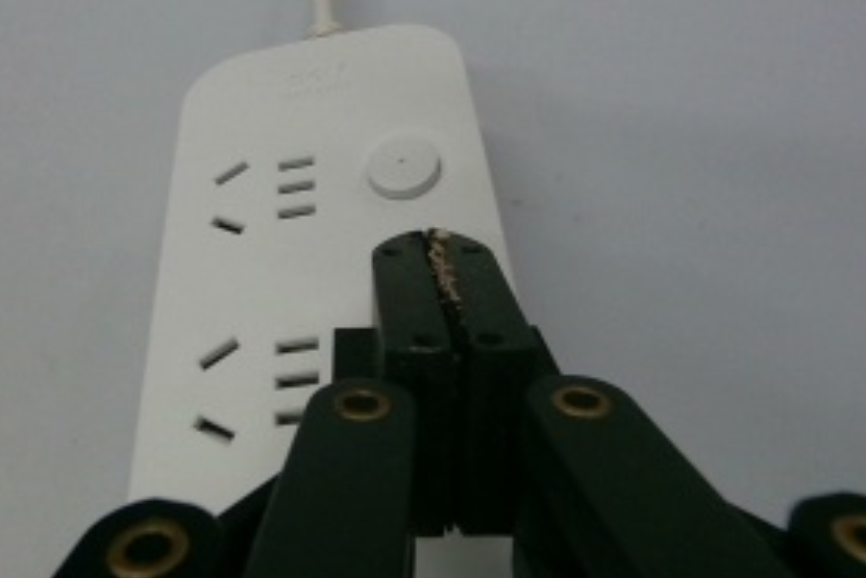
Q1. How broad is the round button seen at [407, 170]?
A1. 1.4 cm

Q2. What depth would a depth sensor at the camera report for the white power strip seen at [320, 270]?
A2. 12.8 cm

